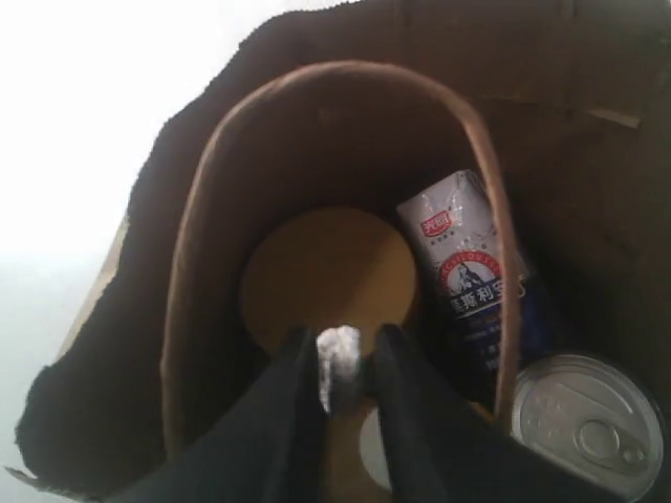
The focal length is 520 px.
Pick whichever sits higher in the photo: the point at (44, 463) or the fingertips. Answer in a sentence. The fingertips are higher in the photo.
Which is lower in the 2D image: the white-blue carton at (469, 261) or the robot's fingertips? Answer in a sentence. In the 2D image, the robot's fingertips appear lower than the white-blue carton at (469, 261).
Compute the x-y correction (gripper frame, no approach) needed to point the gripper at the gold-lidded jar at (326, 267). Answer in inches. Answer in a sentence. The gripper should go 0.2 inches to the left and 1.5 inches down.
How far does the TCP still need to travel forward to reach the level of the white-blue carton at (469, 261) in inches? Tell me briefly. Something like 5.2 inches.
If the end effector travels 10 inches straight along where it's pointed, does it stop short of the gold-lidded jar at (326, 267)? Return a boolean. false
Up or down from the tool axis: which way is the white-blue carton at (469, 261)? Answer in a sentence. It's down in the gripper's frame.
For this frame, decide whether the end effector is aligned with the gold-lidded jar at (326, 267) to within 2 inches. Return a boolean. true
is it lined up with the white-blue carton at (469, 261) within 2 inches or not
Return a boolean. false
